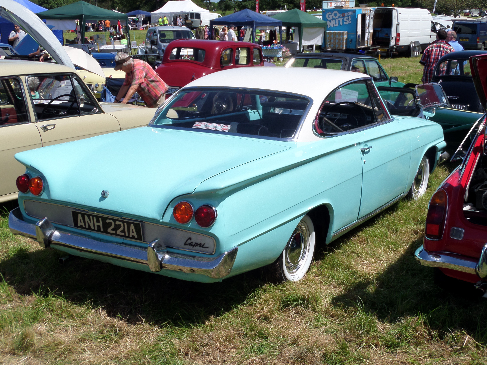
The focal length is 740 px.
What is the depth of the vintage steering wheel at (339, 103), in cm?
611.5
